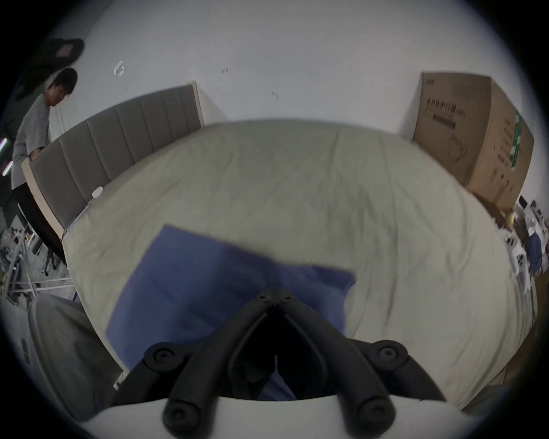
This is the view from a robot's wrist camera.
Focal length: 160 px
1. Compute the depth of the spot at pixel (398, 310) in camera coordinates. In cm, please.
About 12.8 centimetres.
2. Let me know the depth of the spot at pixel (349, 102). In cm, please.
About 73.5 centimetres.
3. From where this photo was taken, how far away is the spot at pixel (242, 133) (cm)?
About 66.3 centimetres.
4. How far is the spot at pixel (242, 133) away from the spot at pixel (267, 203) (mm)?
About 549 millimetres.
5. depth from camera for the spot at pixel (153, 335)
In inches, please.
About 4.5 inches.
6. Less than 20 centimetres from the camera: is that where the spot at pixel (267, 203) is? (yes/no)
No.
